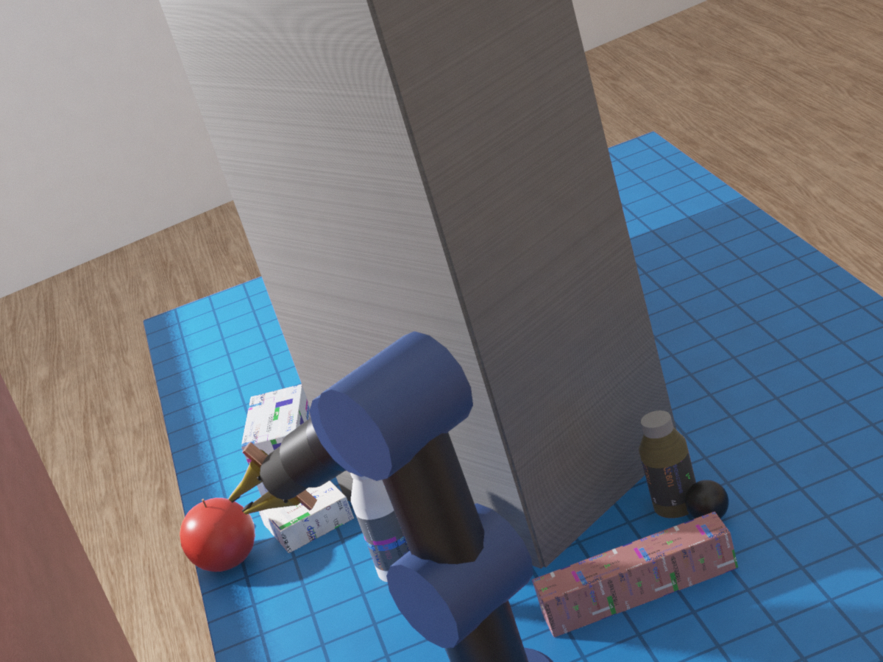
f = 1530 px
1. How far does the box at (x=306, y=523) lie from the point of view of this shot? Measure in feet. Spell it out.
six feet
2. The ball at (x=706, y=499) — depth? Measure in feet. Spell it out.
five feet
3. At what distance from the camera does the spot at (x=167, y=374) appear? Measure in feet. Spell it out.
seven feet
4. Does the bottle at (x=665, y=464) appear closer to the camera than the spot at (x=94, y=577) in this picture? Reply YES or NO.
YES
